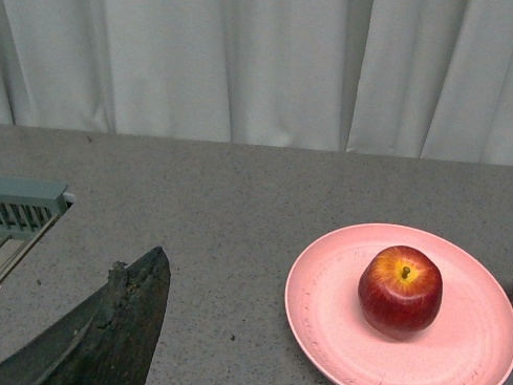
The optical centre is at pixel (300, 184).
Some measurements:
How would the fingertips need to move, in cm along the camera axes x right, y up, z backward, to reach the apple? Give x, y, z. (7.9, -7.6, -27.2)
